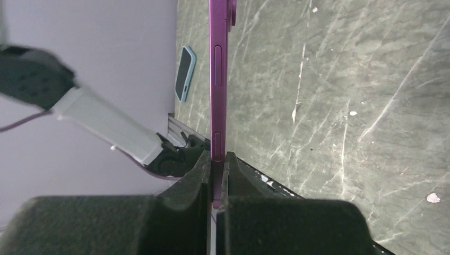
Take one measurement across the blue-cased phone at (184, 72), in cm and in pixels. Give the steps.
Real size ~ 15.3 cm
Edge pixels: (179, 100), (190, 48)
Size in the image = sqrt((190 - 179)**2 + (100 - 48)**2) = 53 px
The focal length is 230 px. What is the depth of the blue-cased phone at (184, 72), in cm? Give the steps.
Distance = focal length * real size / size in the image = 230 * 15.3 / 53 = 66.4 cm
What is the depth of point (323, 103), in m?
0.294
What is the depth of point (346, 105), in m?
0.268
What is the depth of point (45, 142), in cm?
63.0
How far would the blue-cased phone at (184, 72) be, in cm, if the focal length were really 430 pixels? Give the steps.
Distance = focal length * real size / size in the image = 430 * 15.3 / 53 = 124.1 cm
